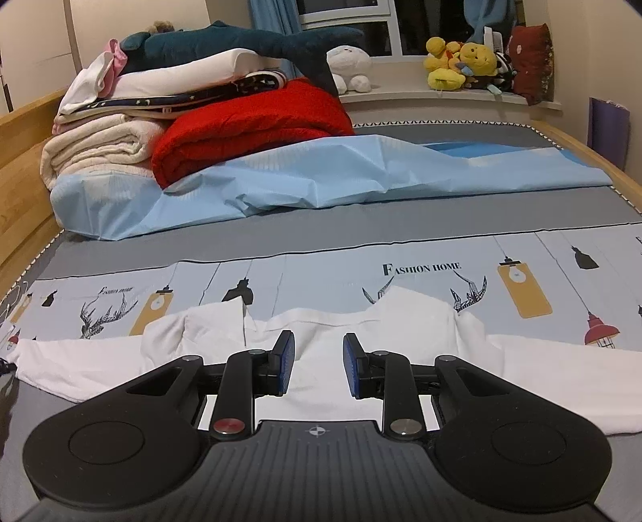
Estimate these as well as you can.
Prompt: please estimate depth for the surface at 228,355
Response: That's 38.4 centimetres.

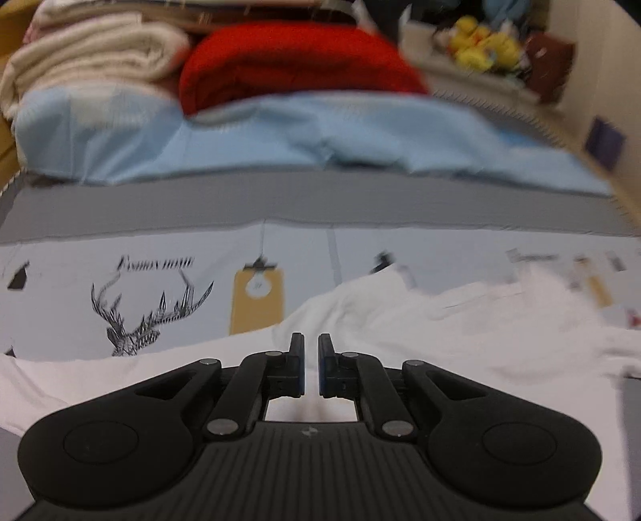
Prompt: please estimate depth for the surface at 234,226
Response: That's 43.6 centimetres.

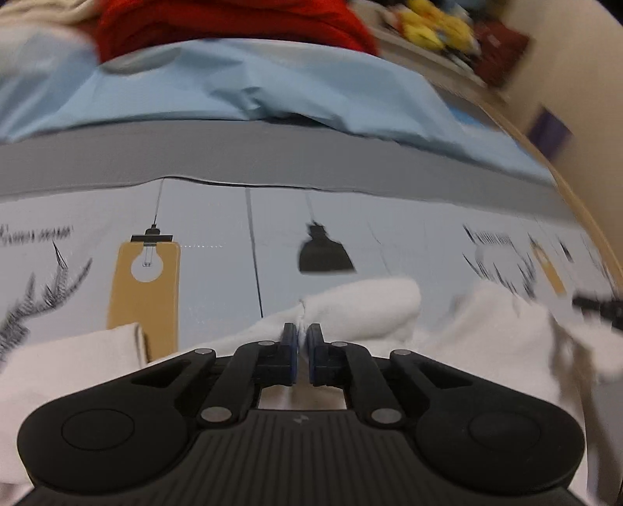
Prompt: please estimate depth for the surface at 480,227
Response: That's 40.3 centimetres.

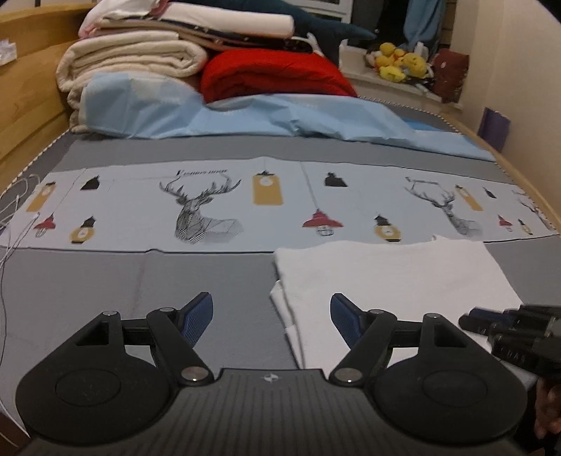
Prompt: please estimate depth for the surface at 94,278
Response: That's 35.4 centimetres.

